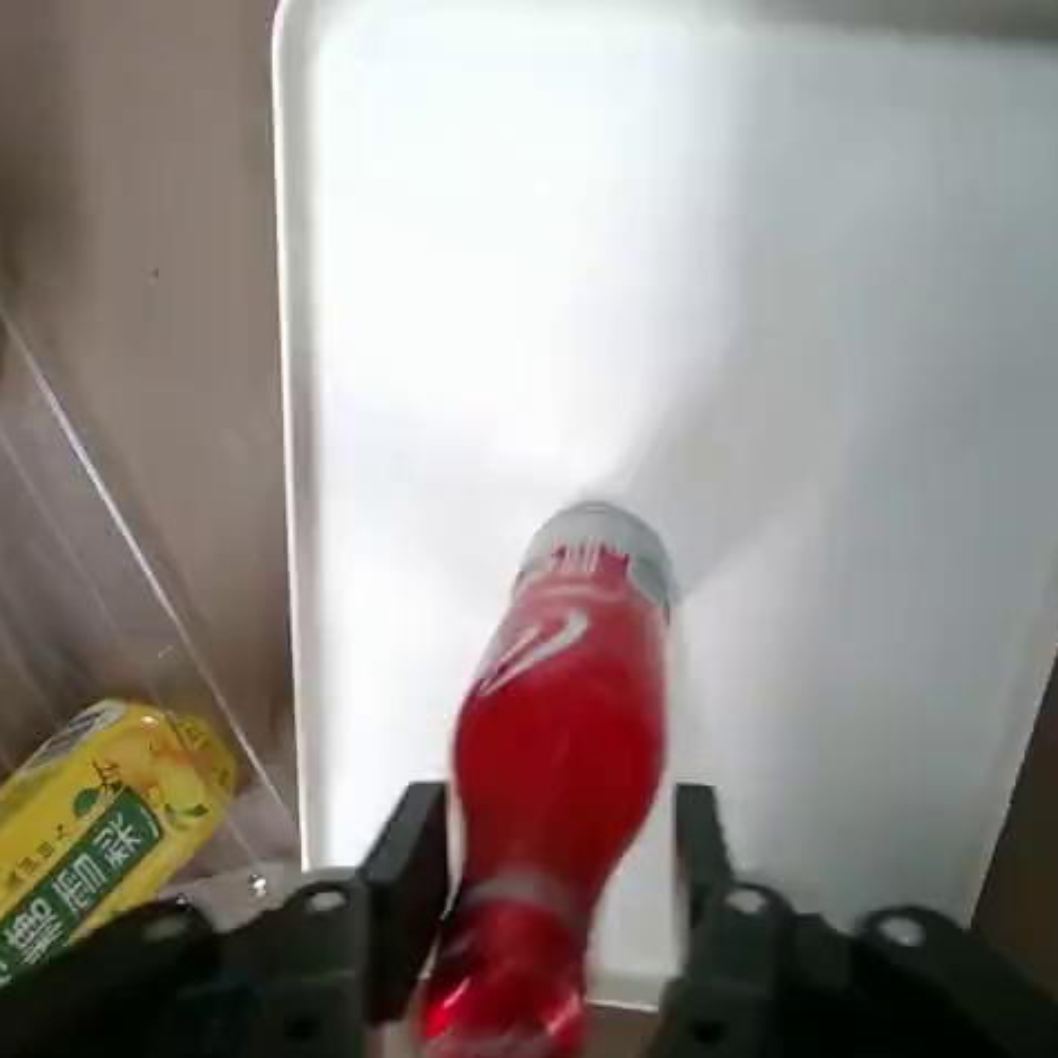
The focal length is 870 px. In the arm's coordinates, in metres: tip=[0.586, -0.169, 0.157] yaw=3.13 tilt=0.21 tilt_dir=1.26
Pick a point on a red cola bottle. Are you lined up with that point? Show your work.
Red cola bottle: at (563, 715)
Spot straight below the gripper: (563, 828)
Error right in the image ≈ -0.002 m
Error up in the image ≈ 0.011 m
Image right, in the arm's axes = (cos(yaw), sin(yaw)) = (cos(3.13), sin(3.13)) = (-1.000, 0.012)
Image up, in the arm's axes = (-sin(yaw), cos(yaw)) = (-0.012, -1.000)
Move = error right * image right + error up * image up = -0.002 * (-1.000, 0.012) + 0.011 * (-0.012, -1.000) = (0.002, -0.011) m
Target = tip + move = (0.586, -0.169) + (0.002, -0.011) = (0.588, -0.180) m
Distance to move = sqrt(0.002^2 + (-0.011)^2) = 0.011 m
Lined up (within 0.02 m)? 0.011 < 0.02, so yes
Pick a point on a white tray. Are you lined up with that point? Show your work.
White tray: at (896, 335)
Spot straight below the gripper: (563, 828)
Error right in the image ≈ 0.086 m
Error up in the image ≈ 0.073 m
Image right, in the arm's axes = (cos(yaw), sin(yaw)) = (cos(3.13), sin(3.13)) = (-1.000, 0.012)
Image up, in the arm's axes = (-sin(yaw), cos(yaw)) = (-0.012, -1.000)
Move = error right * image right + error up * image up = 0.086 * (-1.000, 0.012) + 0.073 * (-0.012, -1.000) = (-0.087, -0.072) m
Target = tip + move = (0.586, -0.169) + (-0.087, -0.072) = (0.499, -0.241) m
Distance to move = sqrt((-0.087)^2 + (-0.072)^2) = 0.113 m
Lined up (within 0.02 m)? 0.113 >= 0.02, so no
